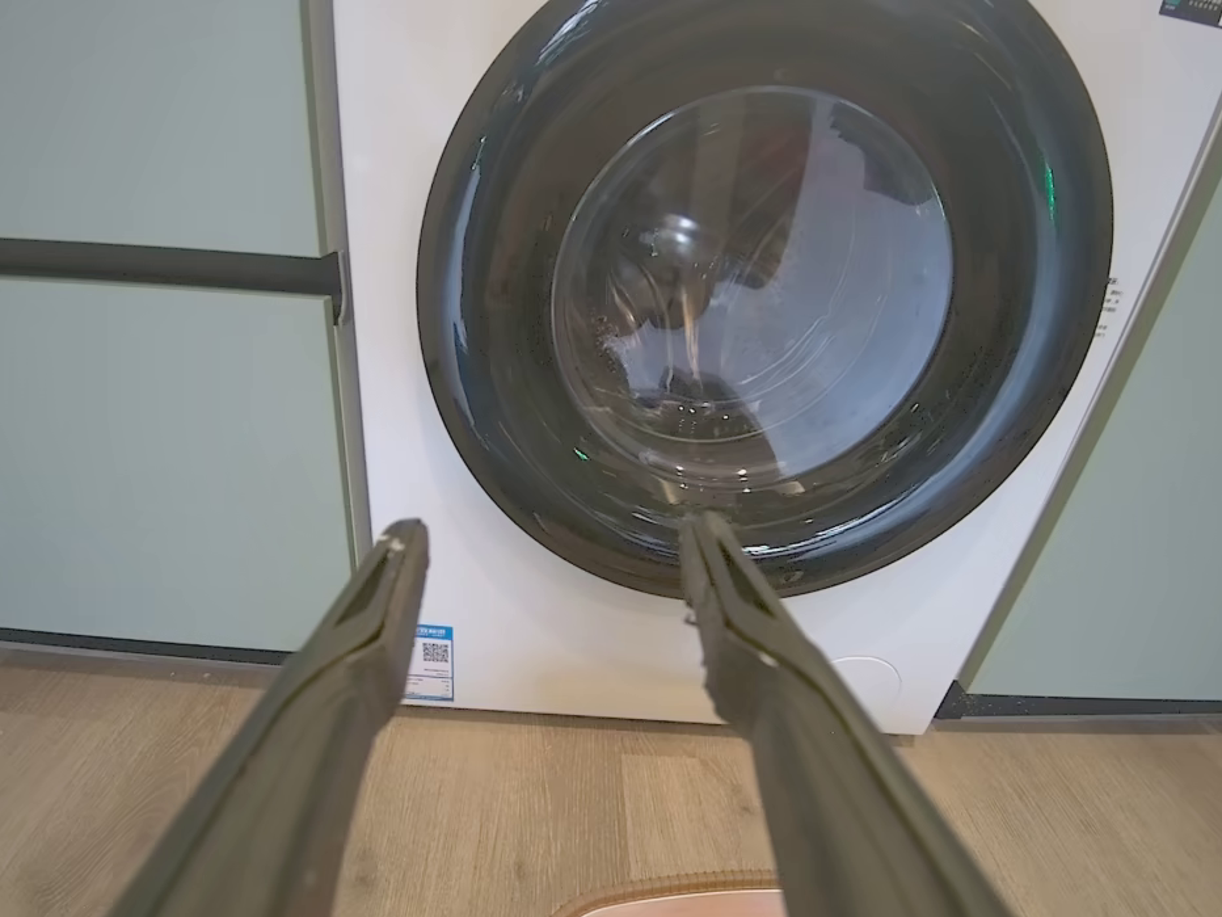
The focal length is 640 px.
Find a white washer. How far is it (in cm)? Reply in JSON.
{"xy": [641, 106], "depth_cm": 41.6}
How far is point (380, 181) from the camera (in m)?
0.445
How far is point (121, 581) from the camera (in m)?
0.641
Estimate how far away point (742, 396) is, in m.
0.541
